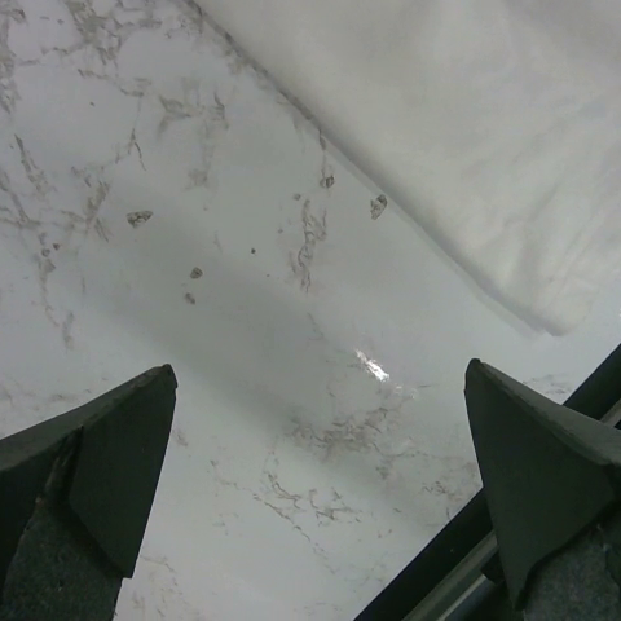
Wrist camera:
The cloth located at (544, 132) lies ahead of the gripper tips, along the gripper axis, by 12.1 cm.
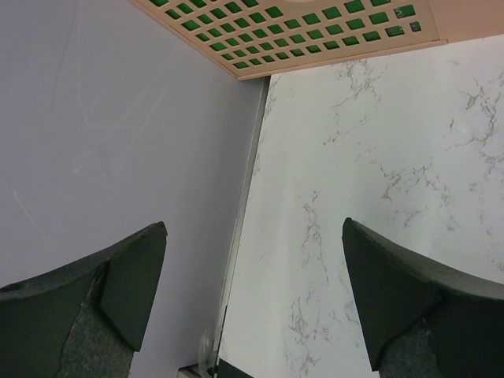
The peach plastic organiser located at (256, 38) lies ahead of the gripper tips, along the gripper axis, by 25.5 cm.
